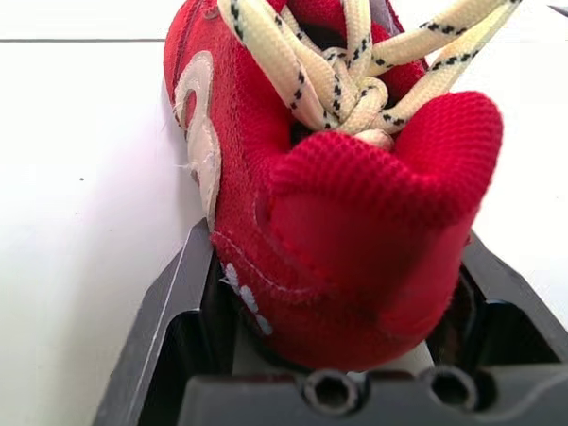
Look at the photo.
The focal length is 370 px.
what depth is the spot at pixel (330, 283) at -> I'd estimate 55 mm.
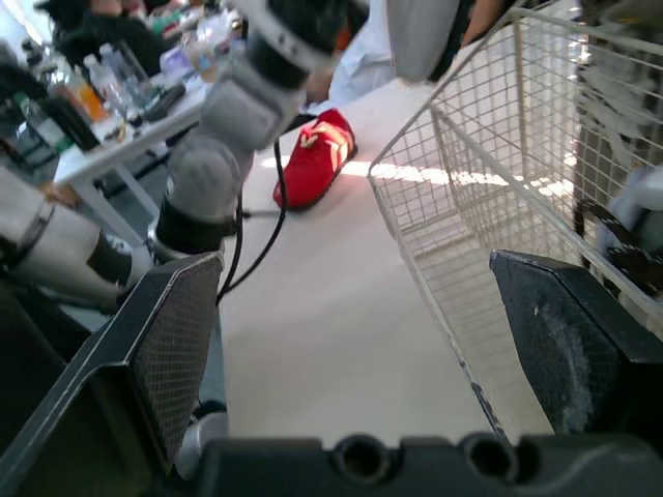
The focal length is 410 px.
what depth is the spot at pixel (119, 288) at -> I'd estimate 356 mm.
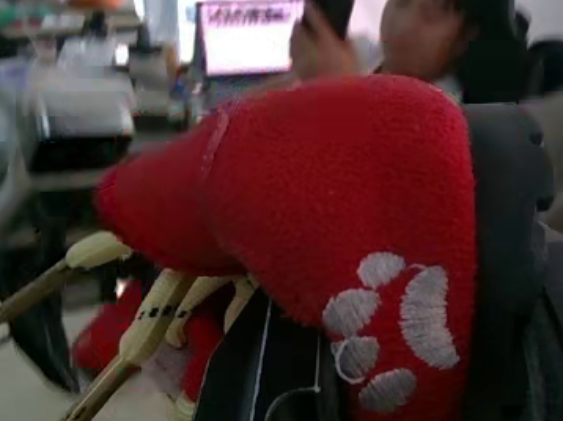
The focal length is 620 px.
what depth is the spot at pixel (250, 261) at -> I'd estimate 69 mm.
